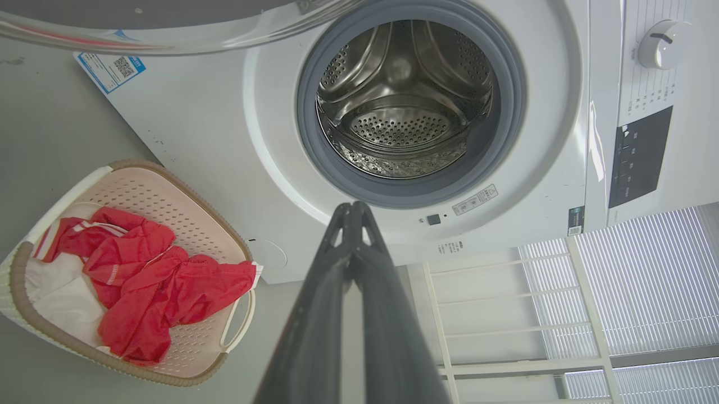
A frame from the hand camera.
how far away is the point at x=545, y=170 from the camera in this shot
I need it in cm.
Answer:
Maybe 43.4 centimeters.
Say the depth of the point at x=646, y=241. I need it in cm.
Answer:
That's 161.1 centimeters.
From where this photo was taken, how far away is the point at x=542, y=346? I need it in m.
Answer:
Somewhere near 1.695 meters.
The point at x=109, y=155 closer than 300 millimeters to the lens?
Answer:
No.
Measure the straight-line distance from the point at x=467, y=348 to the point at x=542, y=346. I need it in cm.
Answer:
About 46.1 centimeters, straight-line.
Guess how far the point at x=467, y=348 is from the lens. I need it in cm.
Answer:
About 187.0 centimeters from the camera.
